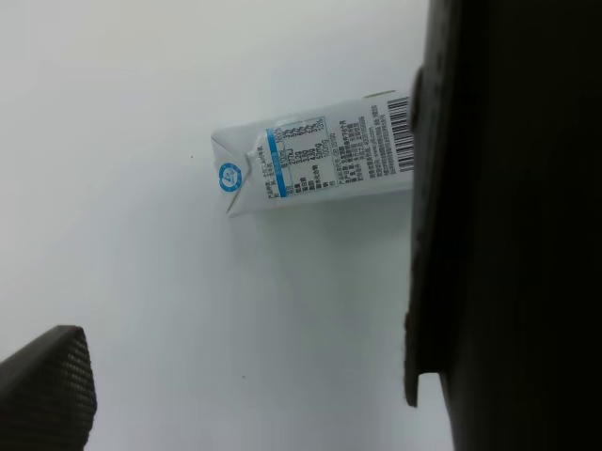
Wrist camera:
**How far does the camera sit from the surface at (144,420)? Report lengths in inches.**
Approx. 13.6 in.

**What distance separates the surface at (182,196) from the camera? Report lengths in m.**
Approx. 0.327 m.

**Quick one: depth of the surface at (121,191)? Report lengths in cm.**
Approx. 33.2 cm.

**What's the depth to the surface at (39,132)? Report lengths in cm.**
Approx. 33.4 cm.

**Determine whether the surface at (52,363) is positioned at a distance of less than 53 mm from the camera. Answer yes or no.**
No.

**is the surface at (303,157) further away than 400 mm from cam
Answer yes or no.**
No.

